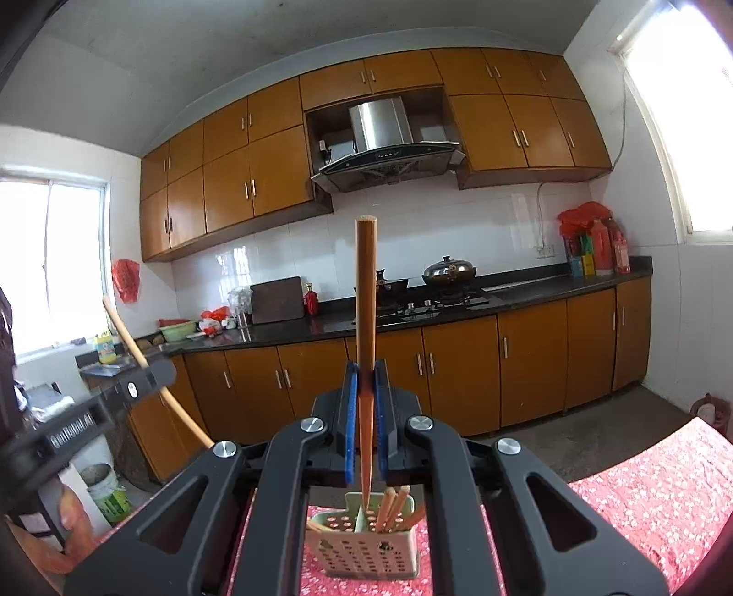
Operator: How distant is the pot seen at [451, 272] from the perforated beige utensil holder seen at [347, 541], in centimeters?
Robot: 139.2 cm
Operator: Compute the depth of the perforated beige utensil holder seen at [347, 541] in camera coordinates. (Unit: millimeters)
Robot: 224 mm
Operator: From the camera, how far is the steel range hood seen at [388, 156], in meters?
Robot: 1.396 m
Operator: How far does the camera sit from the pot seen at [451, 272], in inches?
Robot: 57.7 in
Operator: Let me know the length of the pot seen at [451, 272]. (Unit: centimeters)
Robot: 28.6 cm
